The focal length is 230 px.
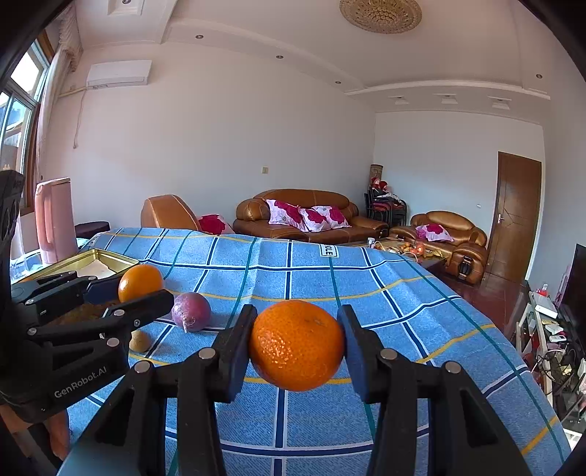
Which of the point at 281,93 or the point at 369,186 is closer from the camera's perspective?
the point at 281,93

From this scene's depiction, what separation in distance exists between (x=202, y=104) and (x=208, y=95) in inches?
5.86

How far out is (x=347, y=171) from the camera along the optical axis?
12.495ft

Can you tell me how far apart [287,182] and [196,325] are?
3092 mm

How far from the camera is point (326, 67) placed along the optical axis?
247.7cm

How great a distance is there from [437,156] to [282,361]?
171.10 inches

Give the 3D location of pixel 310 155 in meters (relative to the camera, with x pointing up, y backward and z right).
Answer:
(1.500, -3.246, 0.225)

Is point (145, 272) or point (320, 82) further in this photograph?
point (320, 82)

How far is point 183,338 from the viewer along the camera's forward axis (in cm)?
23.5

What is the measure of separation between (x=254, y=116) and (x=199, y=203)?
4.412 feet

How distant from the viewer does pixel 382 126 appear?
386.4cm

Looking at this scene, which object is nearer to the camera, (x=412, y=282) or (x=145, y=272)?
(x=145, y=272)

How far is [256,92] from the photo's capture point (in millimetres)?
2422

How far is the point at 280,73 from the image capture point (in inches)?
98.30

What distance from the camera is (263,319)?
9.9 centimetres

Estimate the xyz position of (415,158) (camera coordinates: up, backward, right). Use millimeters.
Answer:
(1740, -3505, 2221)

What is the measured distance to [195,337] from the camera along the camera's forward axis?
0.242 metres
